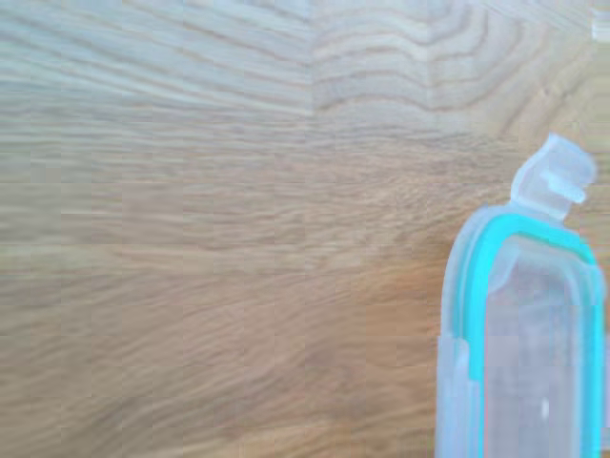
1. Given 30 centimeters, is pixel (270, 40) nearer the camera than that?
yep
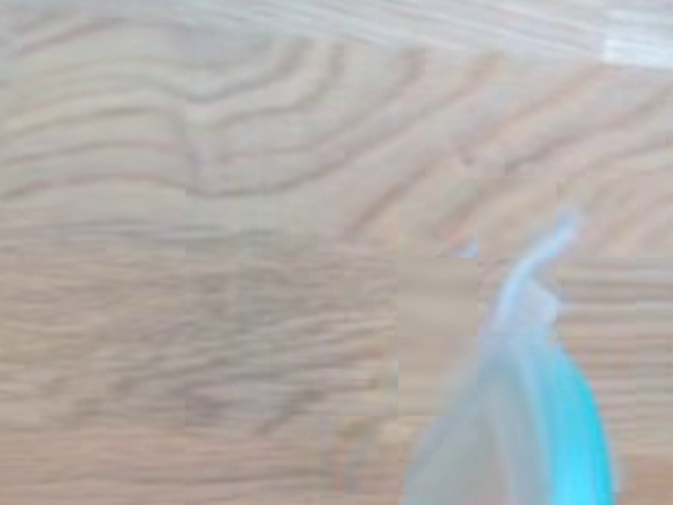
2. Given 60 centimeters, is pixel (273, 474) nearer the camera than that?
yep
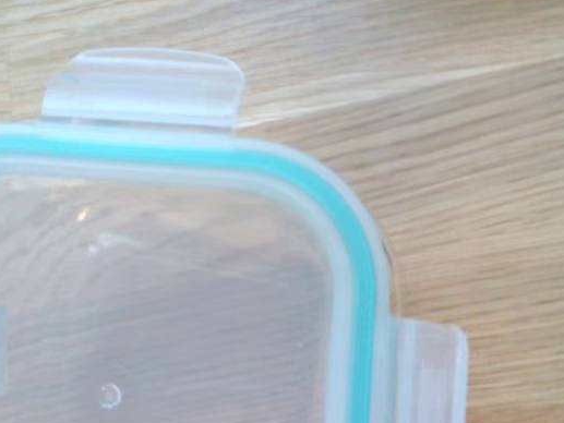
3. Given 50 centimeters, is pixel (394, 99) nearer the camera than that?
yep
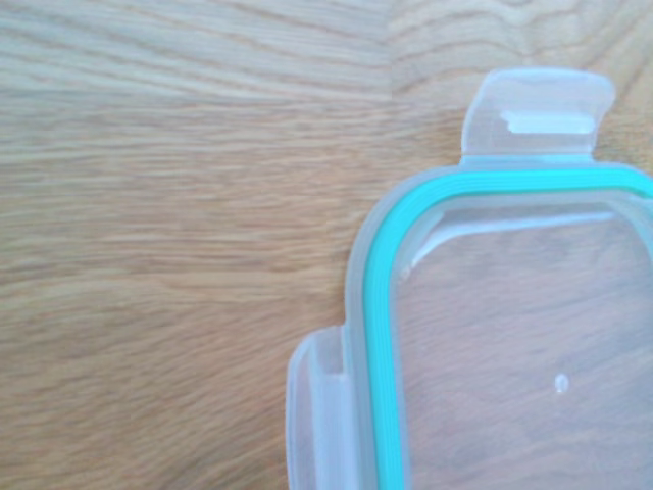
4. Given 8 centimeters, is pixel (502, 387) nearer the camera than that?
nope
